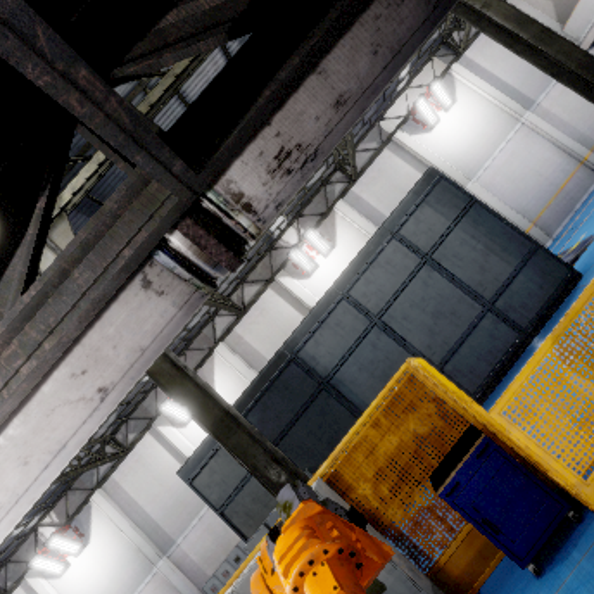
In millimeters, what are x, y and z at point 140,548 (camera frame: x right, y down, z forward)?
(-6285, 10001, 23471)

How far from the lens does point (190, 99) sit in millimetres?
11905

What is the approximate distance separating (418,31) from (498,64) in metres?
24.9

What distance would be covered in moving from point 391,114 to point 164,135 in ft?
78.8

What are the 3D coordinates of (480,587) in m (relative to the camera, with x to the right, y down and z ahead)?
(2.14, 3.34, 6.71)

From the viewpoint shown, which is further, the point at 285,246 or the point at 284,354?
the point at 285,246

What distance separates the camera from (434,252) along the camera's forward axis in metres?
13.7

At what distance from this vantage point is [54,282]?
190 cm

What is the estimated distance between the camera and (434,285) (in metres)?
13.6

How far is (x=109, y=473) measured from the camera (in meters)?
24.2

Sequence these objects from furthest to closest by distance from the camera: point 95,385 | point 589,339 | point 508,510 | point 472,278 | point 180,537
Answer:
point 180,537, point 472,278, point 508,510, point 589,339, point 95,385

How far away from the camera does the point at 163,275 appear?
203cm

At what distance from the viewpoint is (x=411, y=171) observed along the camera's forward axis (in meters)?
23.7

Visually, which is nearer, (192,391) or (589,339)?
(589,339)

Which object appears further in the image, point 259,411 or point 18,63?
point 259,411

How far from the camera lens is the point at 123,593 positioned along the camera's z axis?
77.5ft

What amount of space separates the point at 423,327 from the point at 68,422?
478 inches

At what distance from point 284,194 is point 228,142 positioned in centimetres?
38

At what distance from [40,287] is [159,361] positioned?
674 centimetres

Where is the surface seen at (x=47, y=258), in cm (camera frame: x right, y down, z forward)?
(-398, -66, 888)

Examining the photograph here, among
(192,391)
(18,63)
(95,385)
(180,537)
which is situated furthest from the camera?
(180,537)

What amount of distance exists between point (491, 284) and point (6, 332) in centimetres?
1290

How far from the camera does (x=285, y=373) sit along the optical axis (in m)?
13.9
